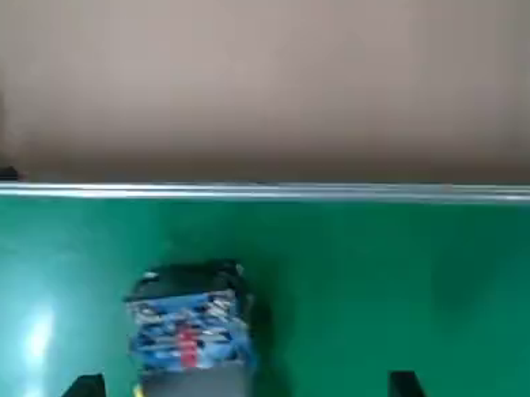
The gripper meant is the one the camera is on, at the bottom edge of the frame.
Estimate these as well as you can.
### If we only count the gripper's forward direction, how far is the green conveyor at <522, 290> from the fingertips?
3.4 cm

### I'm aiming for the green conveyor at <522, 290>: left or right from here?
Right

